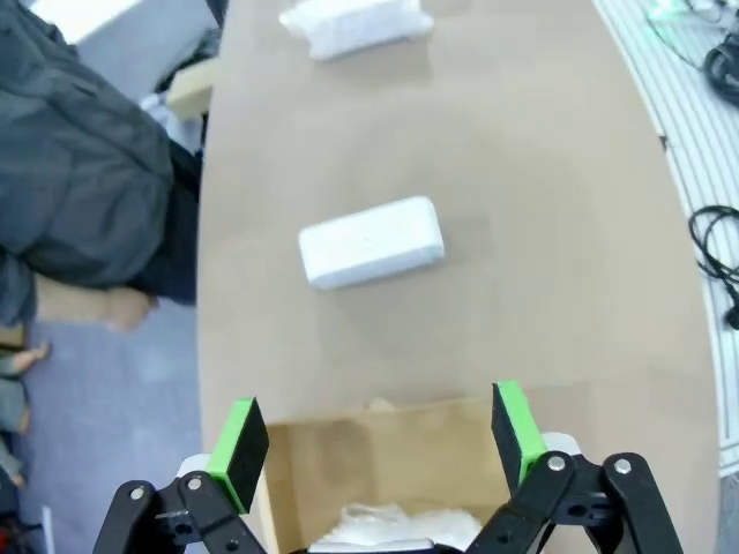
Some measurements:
Prompt: So which is further, pixel x=177, y=284 or pixel x=702, y=264?
Response: pixel x=177, y=284

Prompt: Pixel x=471, y=465 closer than 0.2 meters to the lens? (Y/N)
Response: N

Prompt: What's the camera's distance to pixel x=87, y=19 (m)?
Response: 2.013 meters

Prompt: From the camera, how far is pixel x=307, y=132 (m)?
Response: 0.506 meters

Prompt: When you look at this picture and think about how far things are from the camera, which would you say is nearer, pixel x=409, y=115 or pixel x=423, y=440?
Response: pixel x=423, y=440

Prompt: Estimate the real-world distance between pixel x=409, y=115 and pixel x=702, y=264. [m]
Response: 0.471 meters

